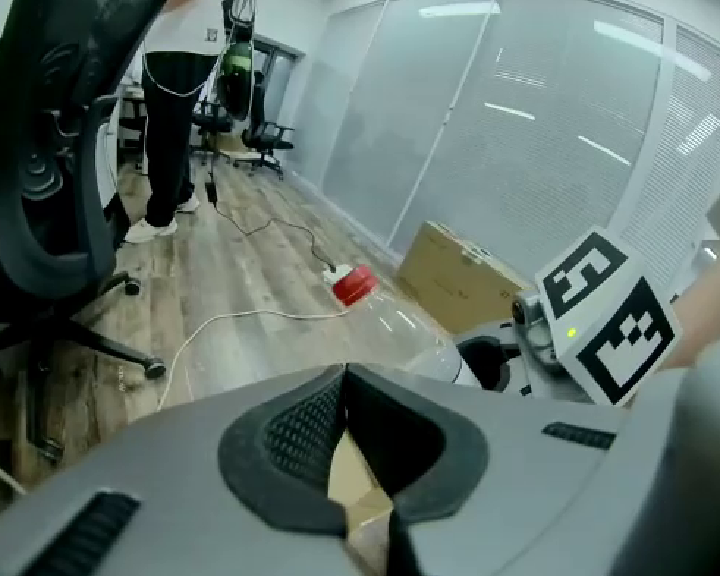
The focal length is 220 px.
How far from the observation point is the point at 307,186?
2.442 m

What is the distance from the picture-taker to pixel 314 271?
4.000 ft

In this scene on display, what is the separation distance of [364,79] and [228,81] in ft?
4.829

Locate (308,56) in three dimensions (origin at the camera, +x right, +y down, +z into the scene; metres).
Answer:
(-0.637, -3.144, 2.014)

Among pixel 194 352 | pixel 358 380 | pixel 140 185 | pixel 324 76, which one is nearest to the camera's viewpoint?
pixel 358 380

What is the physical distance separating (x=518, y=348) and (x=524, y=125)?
4.925 feet

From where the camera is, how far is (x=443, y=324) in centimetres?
128.4

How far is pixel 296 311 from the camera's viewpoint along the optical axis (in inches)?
37.05

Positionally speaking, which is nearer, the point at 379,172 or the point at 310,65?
the point at 379,172

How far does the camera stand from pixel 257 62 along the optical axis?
76.99 inches

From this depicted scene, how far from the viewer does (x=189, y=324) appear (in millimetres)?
662

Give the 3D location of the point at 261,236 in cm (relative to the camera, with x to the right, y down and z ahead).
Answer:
(-60.9, -31.3, 126.5)

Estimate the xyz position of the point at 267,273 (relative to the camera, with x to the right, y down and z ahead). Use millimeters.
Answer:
(-460, -68, 1045)

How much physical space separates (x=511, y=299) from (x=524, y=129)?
0.979 metres

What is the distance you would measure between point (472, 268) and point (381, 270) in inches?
24.41

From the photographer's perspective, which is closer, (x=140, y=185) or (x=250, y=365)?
(x=250, y=365)

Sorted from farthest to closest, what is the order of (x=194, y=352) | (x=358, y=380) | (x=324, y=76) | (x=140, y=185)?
(x=324, y=76) → (x=140, y=185) → (x=194, y=352) → (x=358, y=380)

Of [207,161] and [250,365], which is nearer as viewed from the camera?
[250,365]

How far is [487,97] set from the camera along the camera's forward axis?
3.302ft

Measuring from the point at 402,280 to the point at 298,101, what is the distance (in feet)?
9.399

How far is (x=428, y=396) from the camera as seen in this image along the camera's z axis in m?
0.076

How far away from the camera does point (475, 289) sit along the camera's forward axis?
1.112m

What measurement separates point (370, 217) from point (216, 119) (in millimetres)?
2045
